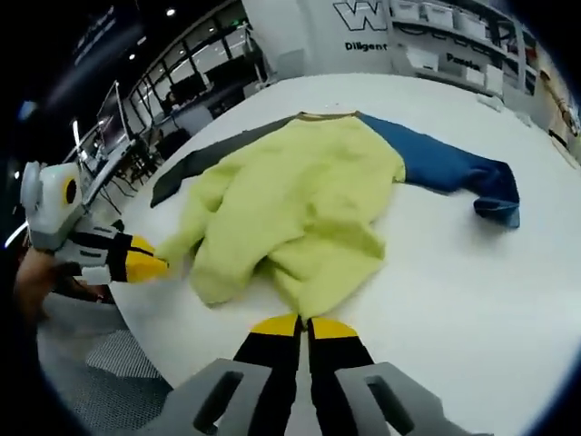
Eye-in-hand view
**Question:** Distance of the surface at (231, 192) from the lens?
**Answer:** around 16.8 centimetres

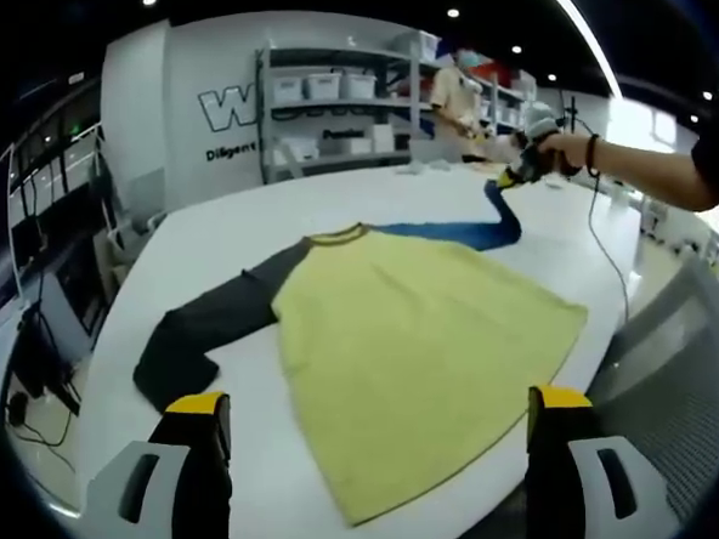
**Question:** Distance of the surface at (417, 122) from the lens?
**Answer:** around 235.7 centimetres

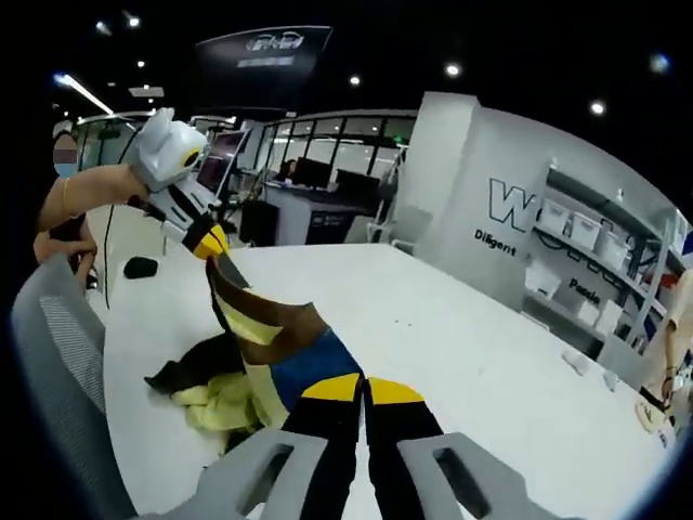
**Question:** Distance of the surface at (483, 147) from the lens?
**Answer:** around 211.3 centimetres

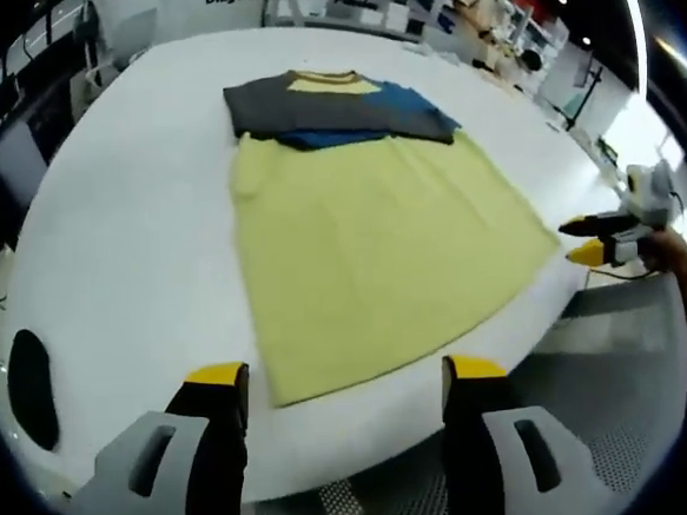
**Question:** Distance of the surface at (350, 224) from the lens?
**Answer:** around 19.4 centimetres

